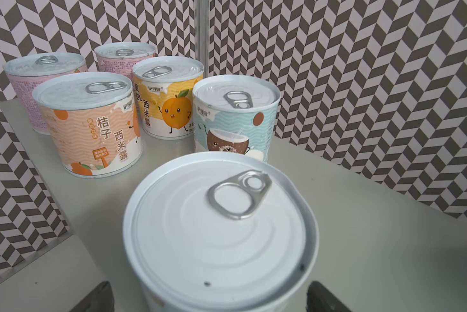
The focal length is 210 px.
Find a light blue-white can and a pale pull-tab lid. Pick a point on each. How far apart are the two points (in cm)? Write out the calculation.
Light blue-white can: at (222, 233), depth ≈ 8.3 cm
Pale pull-tab lid: at (252, 181), depth ≈ 10.5 cm
Offset in the image plane ≈ 2.4 cm
Depth offset = 10.5 - 8.3 = 2.2 cm
Total distance = √(offset in the image plane² + depth offset²) = √(2.4² + 2.2²) = 3.3 cm
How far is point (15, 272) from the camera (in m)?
0.492
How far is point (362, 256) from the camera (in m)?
0.141
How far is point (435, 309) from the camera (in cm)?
11.8
